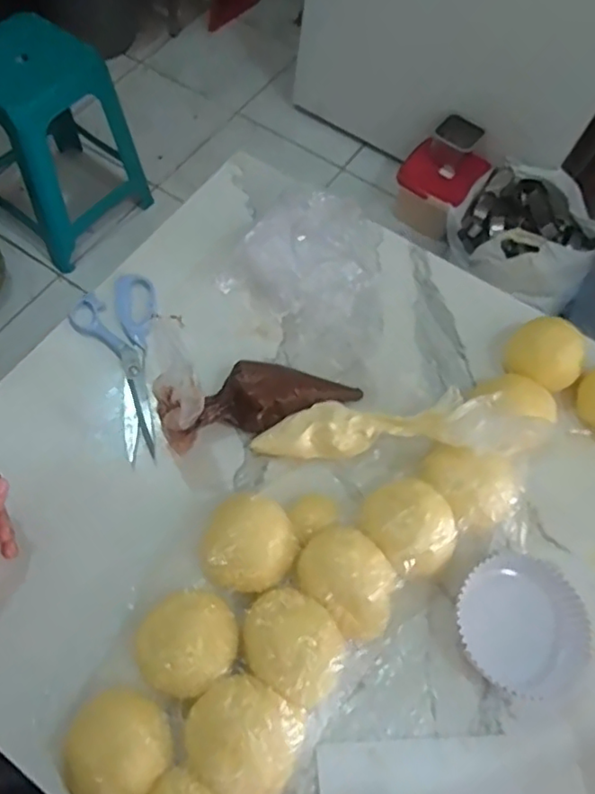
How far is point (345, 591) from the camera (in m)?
0.45
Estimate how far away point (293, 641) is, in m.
0.44
